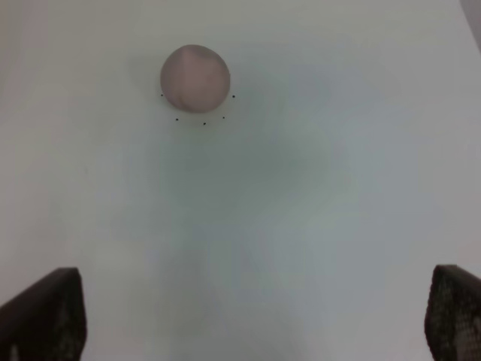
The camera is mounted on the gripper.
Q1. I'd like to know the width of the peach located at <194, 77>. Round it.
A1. It's about 6 centimeters across.

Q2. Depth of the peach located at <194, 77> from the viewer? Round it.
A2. 41 centimeters or so.

